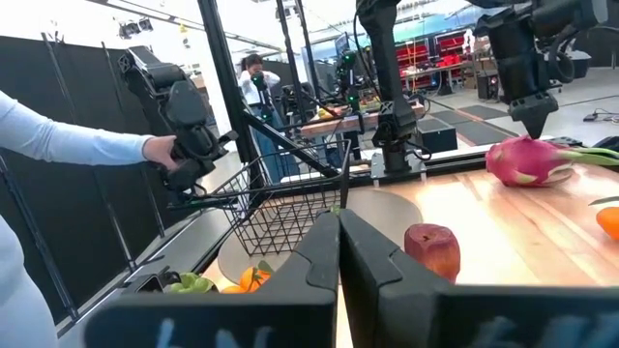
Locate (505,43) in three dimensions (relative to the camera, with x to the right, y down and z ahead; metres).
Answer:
(0.302, -0.199, 0.477)

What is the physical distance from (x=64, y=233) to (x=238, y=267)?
6.960 feet

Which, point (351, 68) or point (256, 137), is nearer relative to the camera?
point (256, 137)

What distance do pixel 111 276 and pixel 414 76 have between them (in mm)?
4998

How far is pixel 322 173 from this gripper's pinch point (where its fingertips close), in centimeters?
68.4

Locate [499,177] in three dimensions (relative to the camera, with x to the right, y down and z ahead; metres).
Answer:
(0.356, 0.008, 0.581)

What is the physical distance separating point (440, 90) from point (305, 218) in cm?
550.8

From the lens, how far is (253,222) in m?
0.689

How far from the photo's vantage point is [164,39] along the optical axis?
11.725 ft

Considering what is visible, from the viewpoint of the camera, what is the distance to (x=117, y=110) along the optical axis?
260.9cm

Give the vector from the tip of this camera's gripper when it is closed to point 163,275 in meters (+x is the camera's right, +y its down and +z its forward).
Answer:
(-0.228, 0.135, 0.360)

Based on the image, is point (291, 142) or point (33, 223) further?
point (33, 223)

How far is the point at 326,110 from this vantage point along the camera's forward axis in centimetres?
220.1

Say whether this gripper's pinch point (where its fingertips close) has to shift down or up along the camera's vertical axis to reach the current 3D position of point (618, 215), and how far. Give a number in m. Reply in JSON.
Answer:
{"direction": "down", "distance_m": 0.031}

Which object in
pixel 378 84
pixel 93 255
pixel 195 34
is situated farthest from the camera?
pixel 195 34

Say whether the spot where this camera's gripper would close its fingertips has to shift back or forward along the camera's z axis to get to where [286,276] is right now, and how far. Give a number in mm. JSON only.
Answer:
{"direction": "back", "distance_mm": 47}

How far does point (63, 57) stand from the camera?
219.0 cm

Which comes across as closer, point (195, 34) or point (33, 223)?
point (33, 223)

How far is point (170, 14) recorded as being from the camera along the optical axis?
3.684 meters

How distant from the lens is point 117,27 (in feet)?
9.238

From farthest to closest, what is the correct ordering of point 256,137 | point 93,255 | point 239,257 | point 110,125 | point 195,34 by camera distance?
point 195,34
point 110,125
point 93,255
point 256,137
point 239,257

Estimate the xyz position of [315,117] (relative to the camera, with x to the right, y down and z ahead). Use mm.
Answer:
(52, -406, 2296)

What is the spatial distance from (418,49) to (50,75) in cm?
487.8

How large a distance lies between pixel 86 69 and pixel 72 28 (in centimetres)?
30.3

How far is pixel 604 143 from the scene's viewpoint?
1.943ft

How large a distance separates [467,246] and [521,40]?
321 mm

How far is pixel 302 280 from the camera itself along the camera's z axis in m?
0.061
